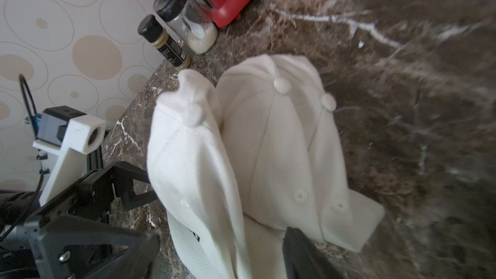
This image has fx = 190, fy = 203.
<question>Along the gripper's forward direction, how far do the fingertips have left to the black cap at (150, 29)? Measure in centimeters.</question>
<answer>30.7 cm</answer>
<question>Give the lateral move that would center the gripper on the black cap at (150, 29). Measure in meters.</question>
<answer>0.128 m left</answer>
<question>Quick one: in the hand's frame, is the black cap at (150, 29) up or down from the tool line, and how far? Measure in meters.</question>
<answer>0.087 m up</answer>
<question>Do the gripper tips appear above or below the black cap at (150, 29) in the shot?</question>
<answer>below</answer>
